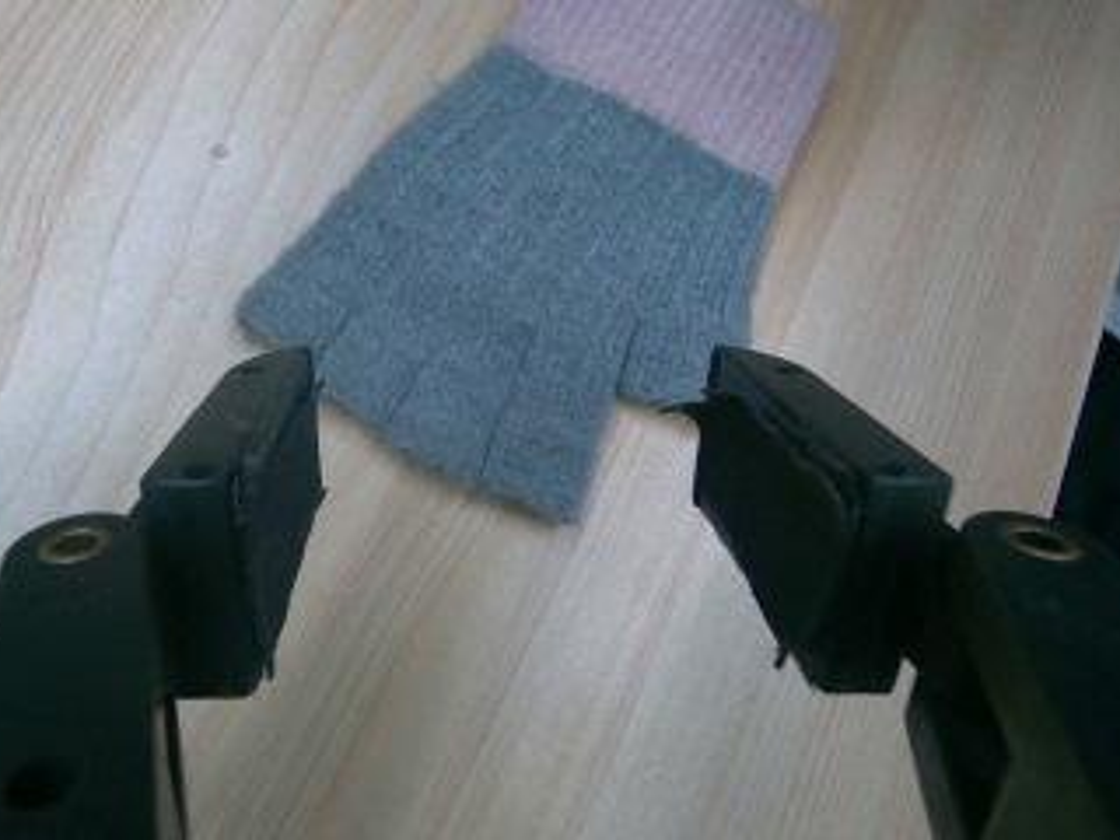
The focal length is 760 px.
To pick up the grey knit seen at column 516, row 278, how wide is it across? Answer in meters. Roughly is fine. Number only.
0.10
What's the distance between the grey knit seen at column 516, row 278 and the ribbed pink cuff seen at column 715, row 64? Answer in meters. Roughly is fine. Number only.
0.09
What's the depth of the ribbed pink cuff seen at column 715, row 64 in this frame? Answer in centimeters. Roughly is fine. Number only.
22
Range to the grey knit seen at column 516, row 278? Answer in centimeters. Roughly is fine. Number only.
19
